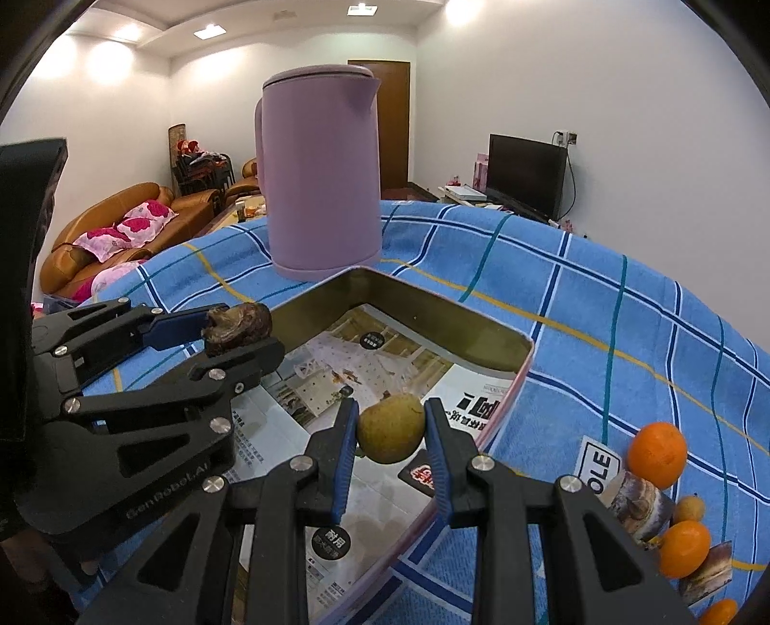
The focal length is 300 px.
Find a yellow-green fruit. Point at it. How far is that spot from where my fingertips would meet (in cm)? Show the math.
Where the fingertips would meet: at (390, 412), depth ≈ 12.9 cm
Yellow-green fruit: at (391, 428), depth ≈ 10.2 cm
Ahead = object depth - fingertip depth = 10.2 - 12.9 = -2.7 cm
Right of the fingertips ≈ 0.0 cm
Down from the fingertips ≈ -0.2 cm
Distance = √(ahead² + right² + down²) = √((-2.7)² + 0.0² + (-0.2)²) = 2.7 cm
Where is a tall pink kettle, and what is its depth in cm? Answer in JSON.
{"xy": [316, 113], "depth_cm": 20.9}
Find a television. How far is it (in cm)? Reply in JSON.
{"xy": [525, 172], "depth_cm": 151.1}
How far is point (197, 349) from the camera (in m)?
0.211
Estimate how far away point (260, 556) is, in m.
0.043
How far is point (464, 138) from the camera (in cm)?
234.2
